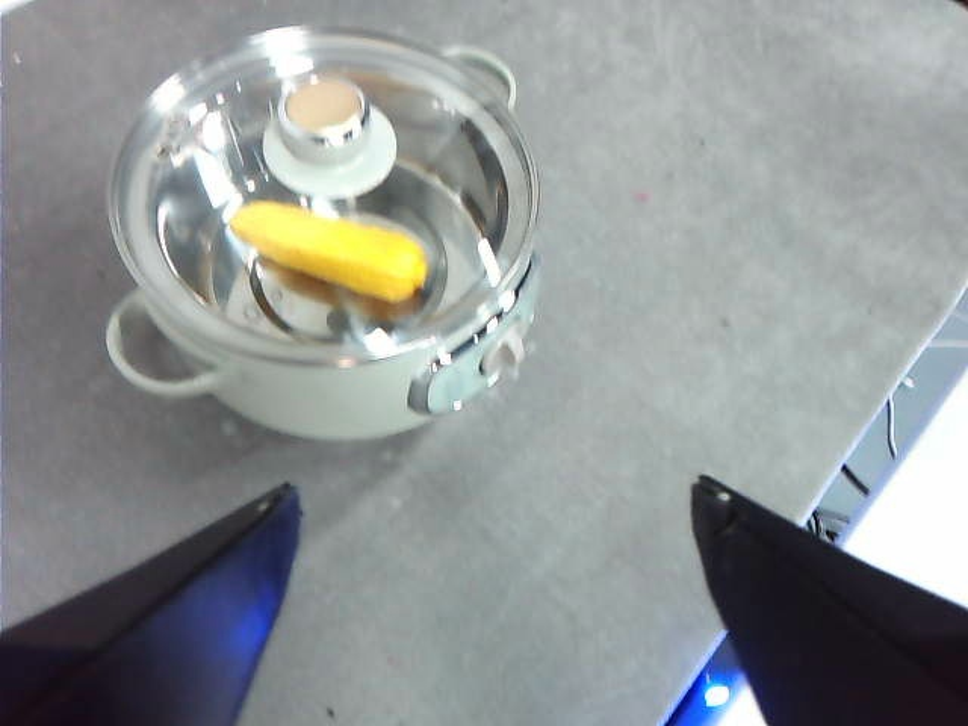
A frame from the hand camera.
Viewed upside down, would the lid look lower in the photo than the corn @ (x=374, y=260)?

Yes

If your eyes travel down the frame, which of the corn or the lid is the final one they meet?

The corn

